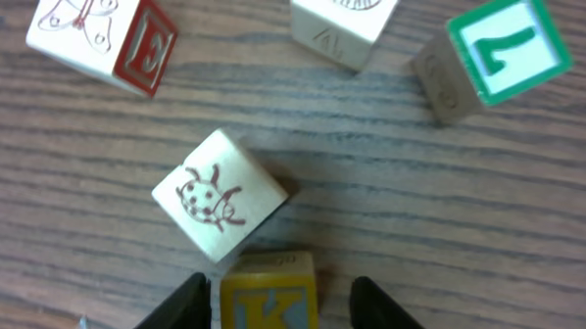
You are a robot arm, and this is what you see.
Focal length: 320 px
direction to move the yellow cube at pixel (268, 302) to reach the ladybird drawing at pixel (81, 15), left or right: left
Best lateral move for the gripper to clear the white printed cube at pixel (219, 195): right.
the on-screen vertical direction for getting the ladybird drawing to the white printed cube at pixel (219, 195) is down
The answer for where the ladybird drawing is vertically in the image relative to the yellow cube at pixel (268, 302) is up.
